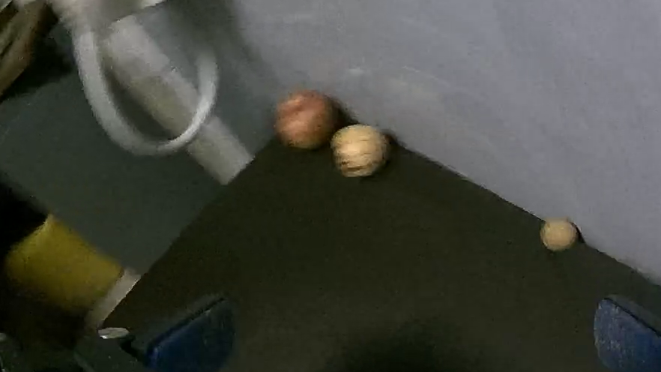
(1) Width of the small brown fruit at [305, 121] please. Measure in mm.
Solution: Looks like 70 mm.
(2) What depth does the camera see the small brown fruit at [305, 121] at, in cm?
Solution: 59.6 cm from the camera.
